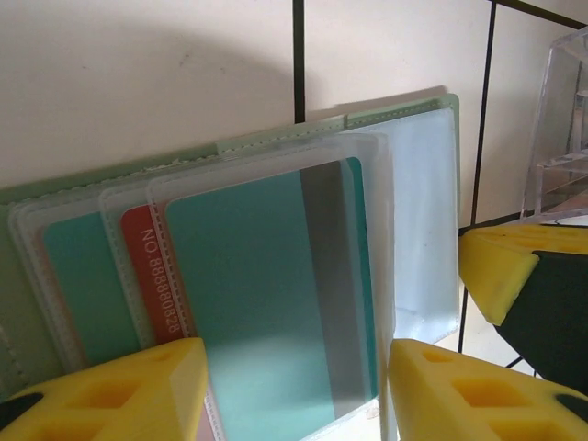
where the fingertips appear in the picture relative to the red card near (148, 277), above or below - below
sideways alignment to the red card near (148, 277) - left 35 mm
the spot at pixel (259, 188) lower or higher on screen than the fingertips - higher
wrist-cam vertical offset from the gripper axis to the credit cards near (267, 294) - up 11 mm
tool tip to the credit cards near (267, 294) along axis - 11 mm
